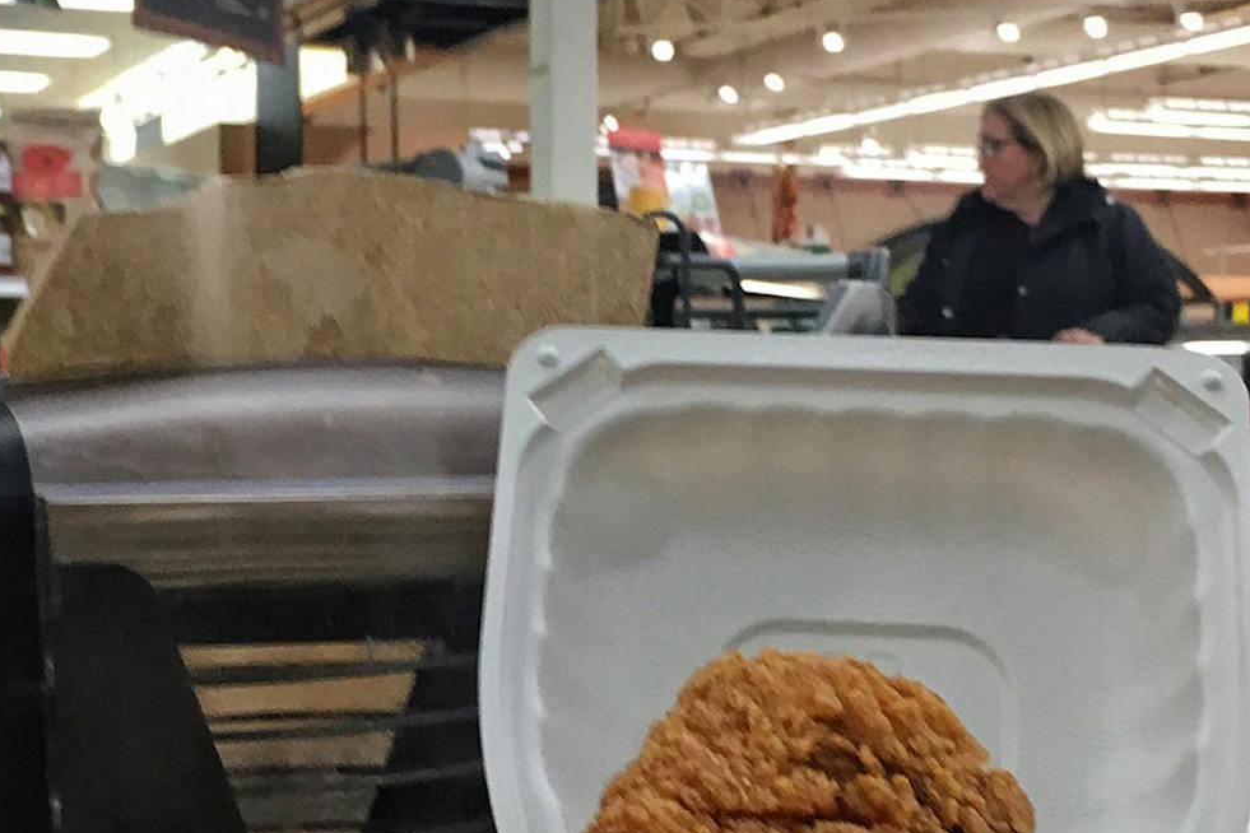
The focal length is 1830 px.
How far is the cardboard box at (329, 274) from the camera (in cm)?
83.9
